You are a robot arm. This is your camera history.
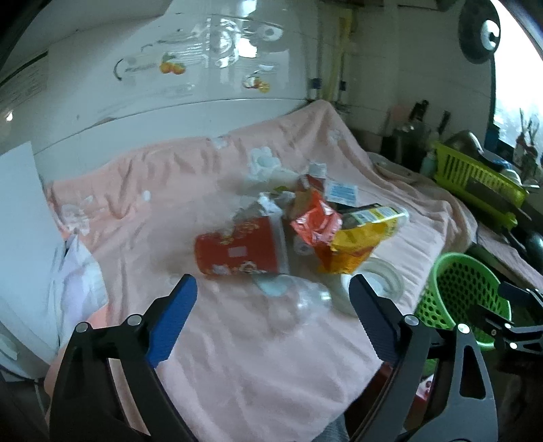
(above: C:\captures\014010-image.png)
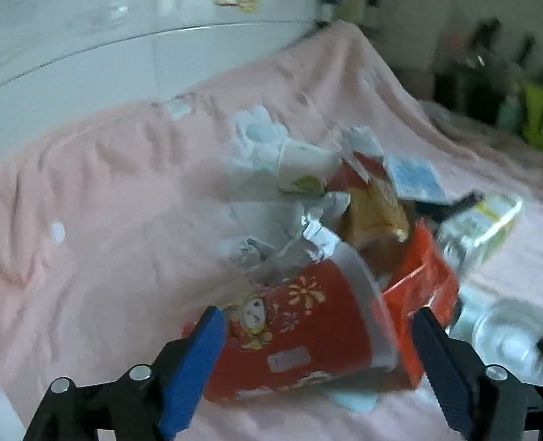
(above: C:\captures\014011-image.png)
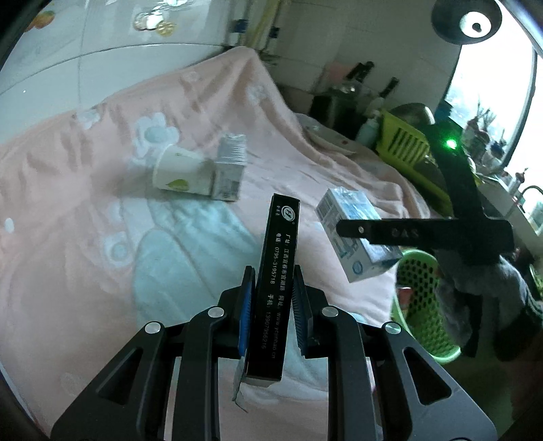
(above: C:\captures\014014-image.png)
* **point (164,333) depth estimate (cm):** 6
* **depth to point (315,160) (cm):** 47
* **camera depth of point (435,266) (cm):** 39
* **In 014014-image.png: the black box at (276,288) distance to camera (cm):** 11
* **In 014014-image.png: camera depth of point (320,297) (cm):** 9
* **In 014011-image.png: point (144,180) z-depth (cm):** 36
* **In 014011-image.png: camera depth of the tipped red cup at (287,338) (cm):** 15
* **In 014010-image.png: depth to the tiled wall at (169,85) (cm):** 36
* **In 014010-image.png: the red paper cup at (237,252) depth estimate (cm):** 25
